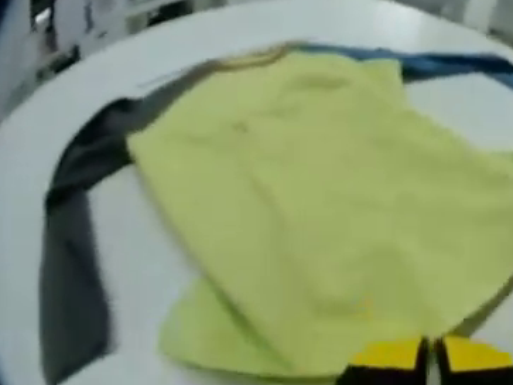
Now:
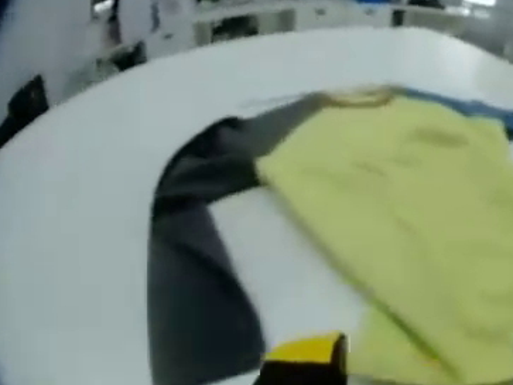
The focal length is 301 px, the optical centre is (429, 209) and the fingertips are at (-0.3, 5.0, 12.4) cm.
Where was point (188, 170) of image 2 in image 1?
[76, 160]
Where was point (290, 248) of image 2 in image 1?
[142, 224]
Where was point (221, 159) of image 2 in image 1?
[103, 142]
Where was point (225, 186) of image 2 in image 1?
[103, 170]
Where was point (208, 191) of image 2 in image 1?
[87, 178]
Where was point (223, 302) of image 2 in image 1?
[84, 291]
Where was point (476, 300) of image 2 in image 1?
[333, 269]
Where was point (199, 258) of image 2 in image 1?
[71, 248]
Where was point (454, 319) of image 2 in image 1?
[301, 294]
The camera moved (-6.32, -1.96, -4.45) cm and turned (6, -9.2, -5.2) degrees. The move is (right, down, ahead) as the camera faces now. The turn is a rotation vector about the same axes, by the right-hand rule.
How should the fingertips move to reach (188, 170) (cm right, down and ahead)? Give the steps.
Match in image 1: (76, 160)
Lens distortion: too large to triangulate
Depth ≈ 20.9 cm
Right of the camera ≈ -22.1 cm
Down from the camera ≈ -3.5 cm
Offset = (right, down, depth) - fingertips = (-22.1, -3.5, 20.9) - (-0.3, 5.0, 12.4) = (-21.8, -8.5, 8.5) cm
Between the fingers? no
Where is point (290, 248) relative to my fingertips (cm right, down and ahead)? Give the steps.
Match in image 1: (142, 224)
Lens distortion: too large to triangulate
Depth ≈ 20.2 cm
Right of the camera ≈ -10.2 cm
Down from the camera ≈ 2.9 cm
Offset = (right, down, depth) - fingertips = (-10.2, 2.9, 20.2) - (-0.3, 5.0, 12.4) = (-9.9, -2.1, 7.8) cm
Between the fingers? no
